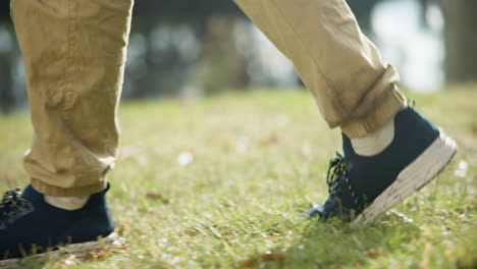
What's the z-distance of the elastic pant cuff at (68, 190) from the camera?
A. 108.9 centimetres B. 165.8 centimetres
A.
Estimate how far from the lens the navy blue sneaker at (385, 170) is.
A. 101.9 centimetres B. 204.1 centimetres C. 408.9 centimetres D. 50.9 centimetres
A.
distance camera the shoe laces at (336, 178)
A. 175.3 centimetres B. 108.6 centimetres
B.
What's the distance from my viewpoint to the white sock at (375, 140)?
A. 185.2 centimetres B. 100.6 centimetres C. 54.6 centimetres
B.
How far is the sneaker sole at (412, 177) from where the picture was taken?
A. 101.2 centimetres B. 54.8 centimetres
A.
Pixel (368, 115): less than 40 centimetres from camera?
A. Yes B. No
B.
